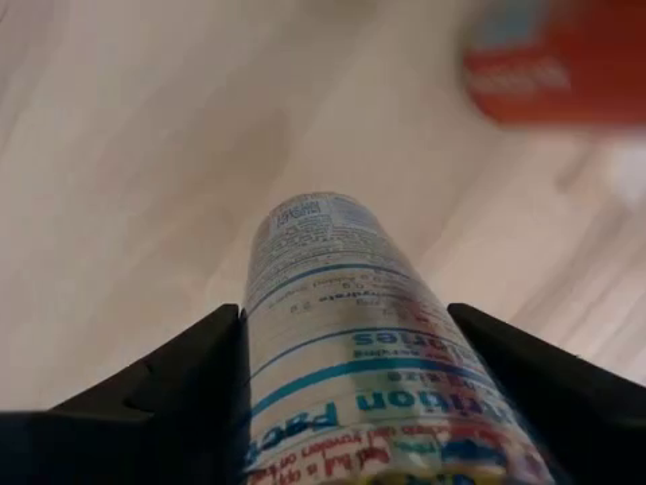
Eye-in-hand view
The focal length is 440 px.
From the camera's viewpoint, the farther of the point at column 393, row 326 and the point at column 12, row 298 is the point at column 12, row 298.
The range offset of the point at column 582, row 127 beyond the point at column 220, row 340 is 72 mm.
The point at column 525, row 267 lies at roughly 290 mm from the camera.
